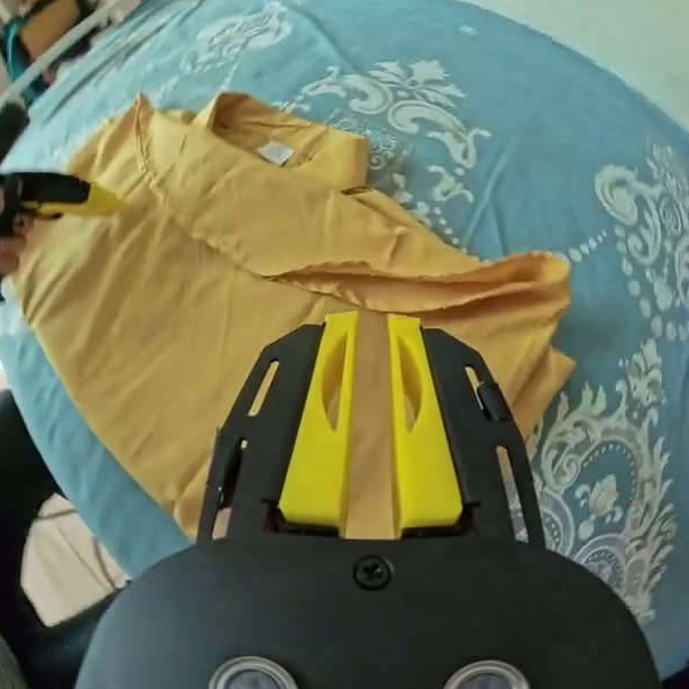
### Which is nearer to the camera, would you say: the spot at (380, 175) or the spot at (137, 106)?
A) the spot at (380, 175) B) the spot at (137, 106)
A

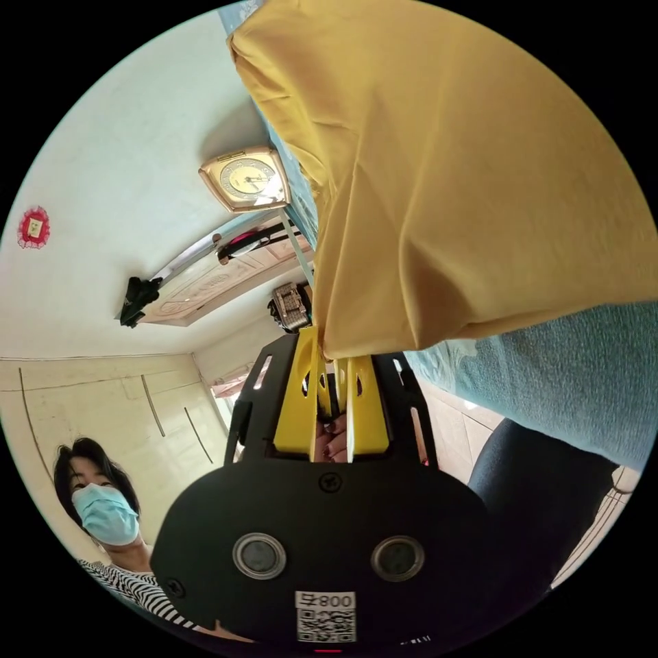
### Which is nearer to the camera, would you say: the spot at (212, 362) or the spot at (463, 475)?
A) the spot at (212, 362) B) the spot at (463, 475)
B

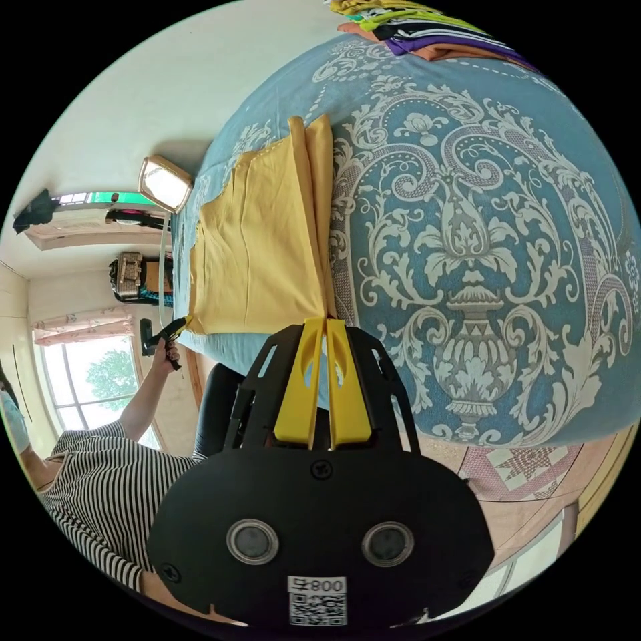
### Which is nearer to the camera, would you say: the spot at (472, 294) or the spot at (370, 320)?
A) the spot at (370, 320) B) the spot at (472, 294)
B

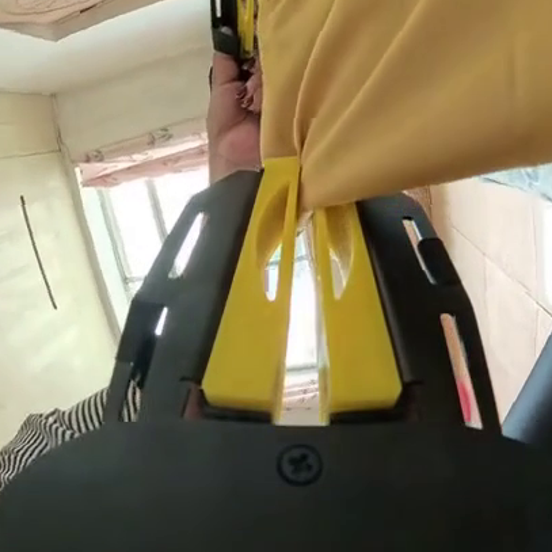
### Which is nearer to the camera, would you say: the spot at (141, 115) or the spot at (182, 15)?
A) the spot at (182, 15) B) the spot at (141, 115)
A

